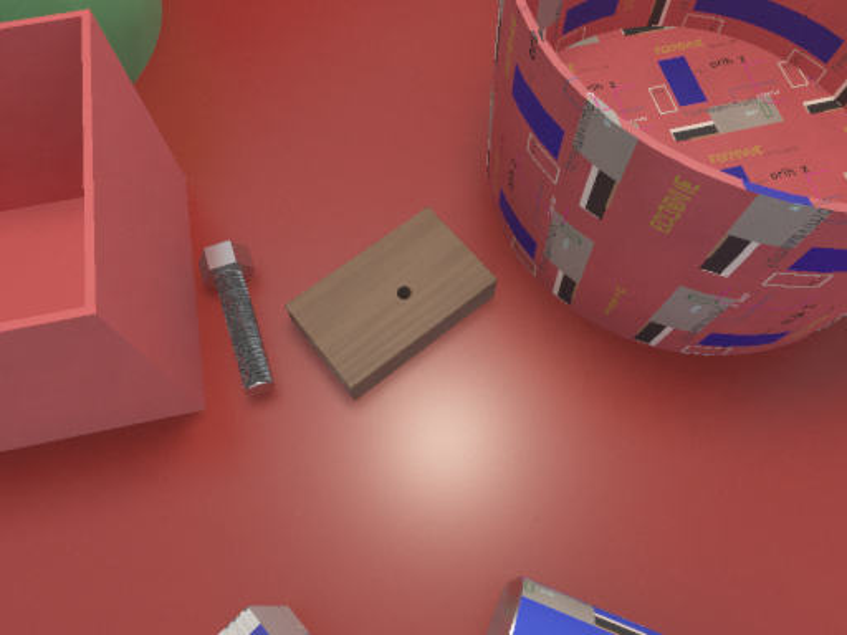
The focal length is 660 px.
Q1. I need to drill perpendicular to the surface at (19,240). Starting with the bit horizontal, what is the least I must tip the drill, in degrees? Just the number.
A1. 90

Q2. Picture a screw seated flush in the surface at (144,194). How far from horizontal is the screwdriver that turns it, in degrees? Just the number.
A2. 0

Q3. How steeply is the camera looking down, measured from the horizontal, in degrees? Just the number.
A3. 67

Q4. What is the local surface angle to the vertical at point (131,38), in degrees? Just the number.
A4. 10

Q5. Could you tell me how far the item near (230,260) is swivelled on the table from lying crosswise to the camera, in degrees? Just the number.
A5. 70

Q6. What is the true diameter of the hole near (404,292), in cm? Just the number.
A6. 0.8

